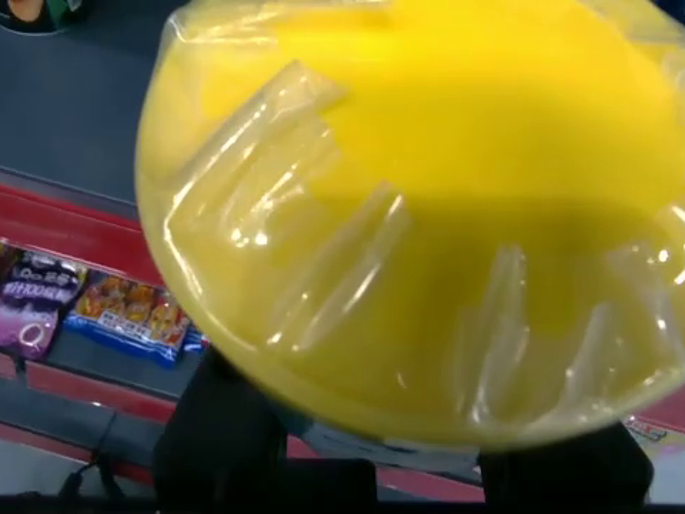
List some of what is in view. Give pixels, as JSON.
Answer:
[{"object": "yellow-lid can", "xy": [451, 214]}]

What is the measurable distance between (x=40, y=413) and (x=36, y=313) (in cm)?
42.5

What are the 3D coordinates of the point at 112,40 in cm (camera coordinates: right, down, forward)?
(-18.0, -16.9, 36.6)

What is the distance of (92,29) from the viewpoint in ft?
1.215

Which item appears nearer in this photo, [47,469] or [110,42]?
[110,42]

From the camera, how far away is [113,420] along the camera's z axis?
951mm

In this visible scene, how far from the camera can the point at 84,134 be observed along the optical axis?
0.306 meters

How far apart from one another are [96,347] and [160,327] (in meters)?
0.090

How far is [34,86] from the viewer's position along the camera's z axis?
326 mm

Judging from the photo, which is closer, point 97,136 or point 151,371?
point 97,136

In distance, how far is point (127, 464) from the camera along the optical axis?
917mm

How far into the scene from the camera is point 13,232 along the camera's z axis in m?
0.286

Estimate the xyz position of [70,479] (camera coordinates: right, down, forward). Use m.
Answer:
(-0.549, 0.449, 0.940)

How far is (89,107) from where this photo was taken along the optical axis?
0.321 meters

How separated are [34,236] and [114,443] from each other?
0.794m

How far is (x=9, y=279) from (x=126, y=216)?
1.711 ft

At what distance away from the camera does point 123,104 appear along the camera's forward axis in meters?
0.327

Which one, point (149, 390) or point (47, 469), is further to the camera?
point (47, 469)
